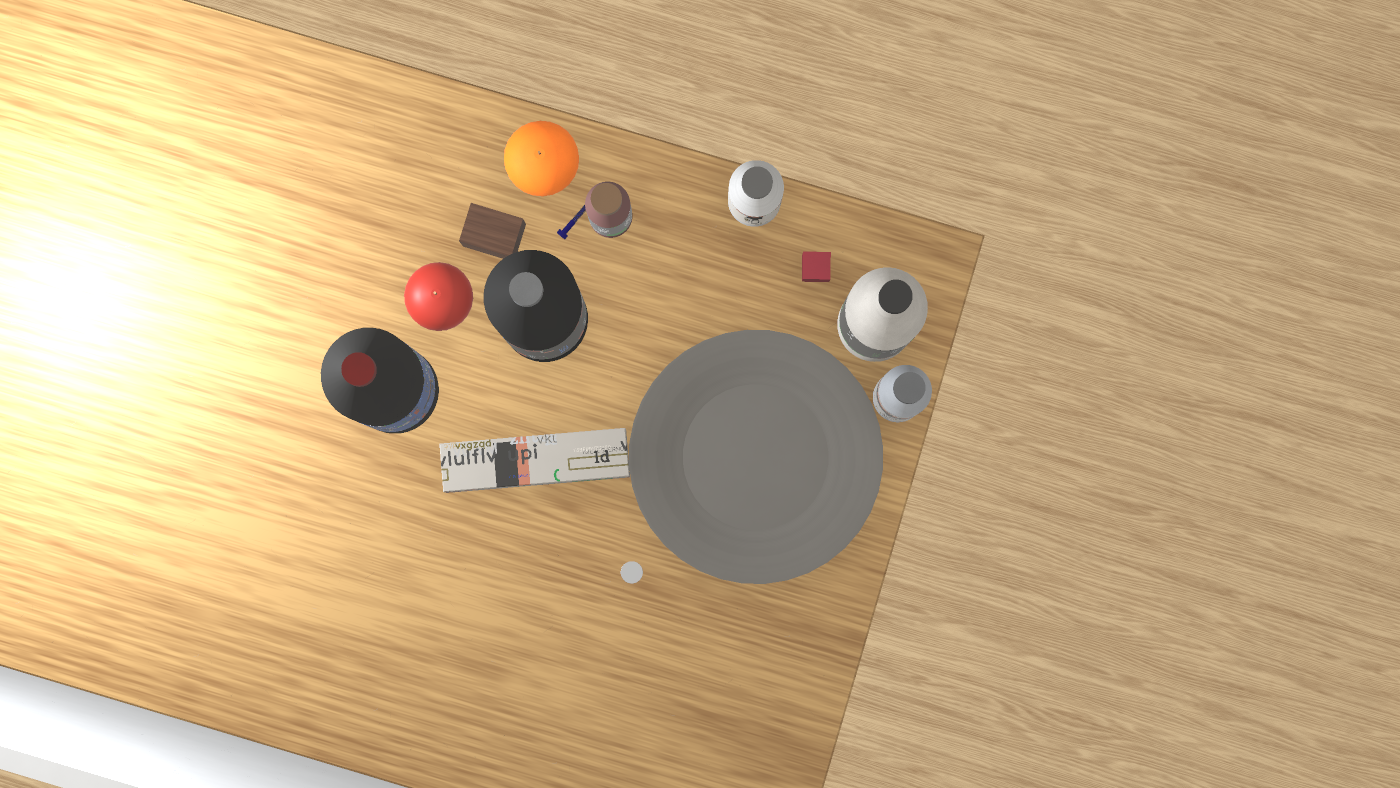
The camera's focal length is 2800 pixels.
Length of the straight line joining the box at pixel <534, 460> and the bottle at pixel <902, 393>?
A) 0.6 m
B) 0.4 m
B
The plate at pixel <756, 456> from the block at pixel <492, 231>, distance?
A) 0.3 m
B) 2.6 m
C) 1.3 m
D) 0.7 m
A
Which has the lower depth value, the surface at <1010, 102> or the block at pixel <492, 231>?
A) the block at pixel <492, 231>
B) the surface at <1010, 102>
A
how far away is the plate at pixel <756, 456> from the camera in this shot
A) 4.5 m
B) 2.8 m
B
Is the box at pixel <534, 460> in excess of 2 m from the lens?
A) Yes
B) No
A
